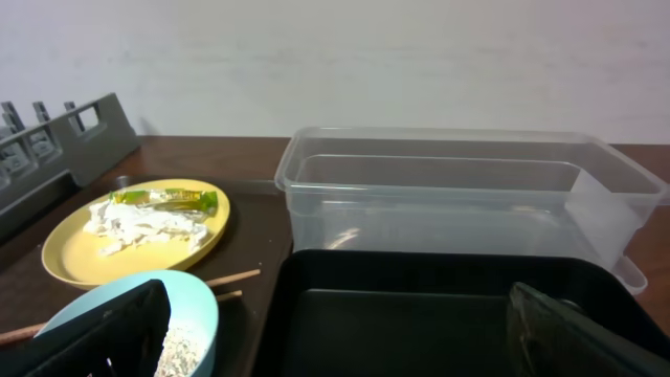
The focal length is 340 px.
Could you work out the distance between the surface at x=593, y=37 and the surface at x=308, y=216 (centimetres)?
52.3 cm.

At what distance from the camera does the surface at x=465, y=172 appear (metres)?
0.389 m.

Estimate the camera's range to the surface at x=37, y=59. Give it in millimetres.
596 mm.

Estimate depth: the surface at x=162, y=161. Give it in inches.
21.7 in.

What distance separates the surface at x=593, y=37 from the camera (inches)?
19.8 in.

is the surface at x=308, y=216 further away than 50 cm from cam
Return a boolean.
False

